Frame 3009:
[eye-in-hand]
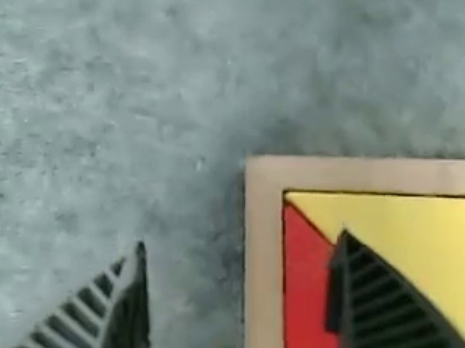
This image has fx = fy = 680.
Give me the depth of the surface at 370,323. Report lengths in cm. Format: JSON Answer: {"result_cm": 10.8}
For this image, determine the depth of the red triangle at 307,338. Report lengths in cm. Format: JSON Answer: {"result_cm": 17.5}
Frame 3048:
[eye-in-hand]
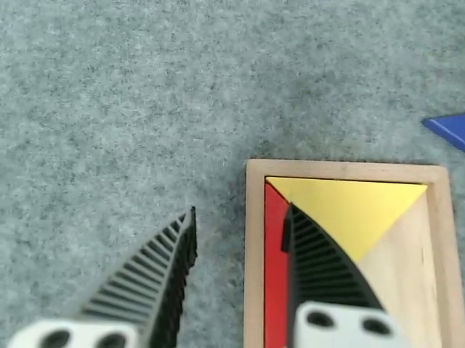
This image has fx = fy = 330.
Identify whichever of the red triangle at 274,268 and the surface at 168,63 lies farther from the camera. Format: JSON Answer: {"result": "surface at 168,63"}
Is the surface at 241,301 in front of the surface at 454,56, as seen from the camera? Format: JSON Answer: {"result": true}
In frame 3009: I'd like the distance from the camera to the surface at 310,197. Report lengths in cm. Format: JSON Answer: {"result_cm": 18.4}
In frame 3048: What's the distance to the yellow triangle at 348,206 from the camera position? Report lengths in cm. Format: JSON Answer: {"result_cm": 17.5}
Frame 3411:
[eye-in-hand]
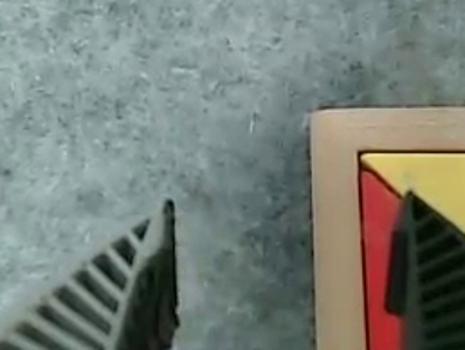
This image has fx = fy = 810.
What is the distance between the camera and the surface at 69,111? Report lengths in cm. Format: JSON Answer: {"result_cm": 18.0}
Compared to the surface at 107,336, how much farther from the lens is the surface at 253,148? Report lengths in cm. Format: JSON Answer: {"result_cm": 7.4}
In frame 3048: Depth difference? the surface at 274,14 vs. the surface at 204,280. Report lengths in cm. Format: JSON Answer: {"result_cm": 3.3}
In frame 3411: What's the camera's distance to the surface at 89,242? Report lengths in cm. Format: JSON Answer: {"result_cm": 17.3}
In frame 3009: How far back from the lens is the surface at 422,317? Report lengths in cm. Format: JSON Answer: {"result_cm": 10.8}
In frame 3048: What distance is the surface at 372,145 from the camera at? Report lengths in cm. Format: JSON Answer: {"result_cm": 18.6}
